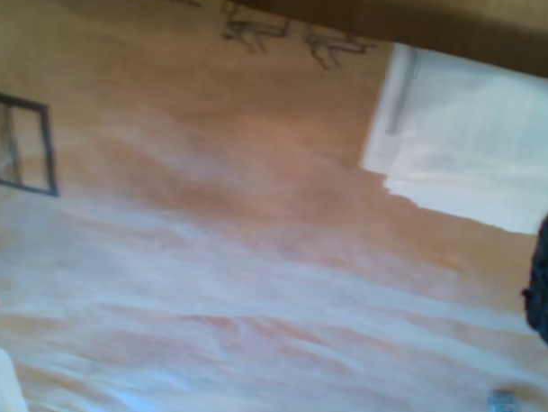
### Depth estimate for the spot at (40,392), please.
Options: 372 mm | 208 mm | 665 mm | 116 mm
372 mm

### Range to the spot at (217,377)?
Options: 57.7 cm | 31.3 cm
31.3 cm

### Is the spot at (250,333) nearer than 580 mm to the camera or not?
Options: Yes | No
Yes

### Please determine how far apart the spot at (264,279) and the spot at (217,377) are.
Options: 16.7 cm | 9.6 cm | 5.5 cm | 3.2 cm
9.6 cm

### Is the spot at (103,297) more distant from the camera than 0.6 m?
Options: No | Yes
No

